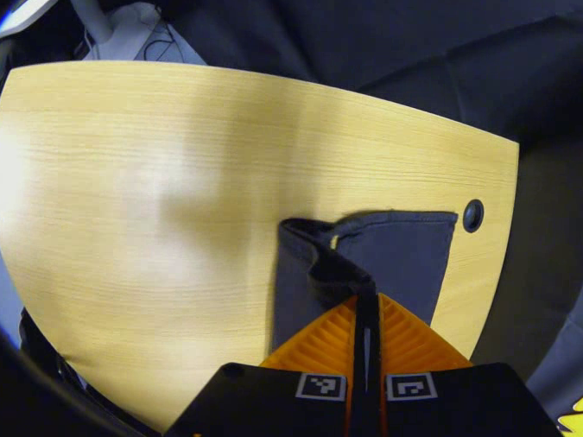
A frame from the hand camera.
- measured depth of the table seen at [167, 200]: 0.23 metres
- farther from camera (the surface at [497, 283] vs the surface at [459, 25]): the surface at [497, 283]
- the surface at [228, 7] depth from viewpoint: 0.58 metres
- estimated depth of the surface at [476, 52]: 0.35 metres
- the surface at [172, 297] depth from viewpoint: 0.25 metres
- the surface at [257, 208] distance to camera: 0.26 metres
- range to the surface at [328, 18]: 0.47 metres
